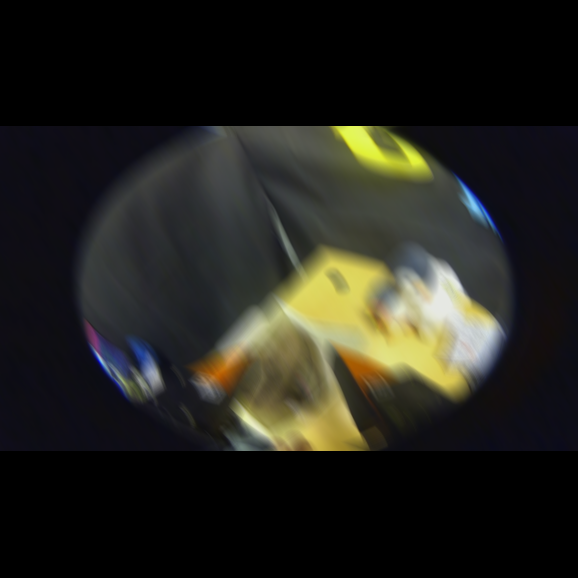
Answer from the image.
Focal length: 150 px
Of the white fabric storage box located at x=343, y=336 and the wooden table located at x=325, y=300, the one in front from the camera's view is the white fabric storage box.
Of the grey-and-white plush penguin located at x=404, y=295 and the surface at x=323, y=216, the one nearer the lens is the grey-and-white plush penguin located at x=404, y=295.
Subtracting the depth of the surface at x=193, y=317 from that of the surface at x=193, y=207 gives -22.6 centimeters.
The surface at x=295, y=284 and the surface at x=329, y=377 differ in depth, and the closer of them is the surface at x=329, y=377.
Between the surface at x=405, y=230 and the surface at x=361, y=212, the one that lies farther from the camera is the surface at x=361, y=212.
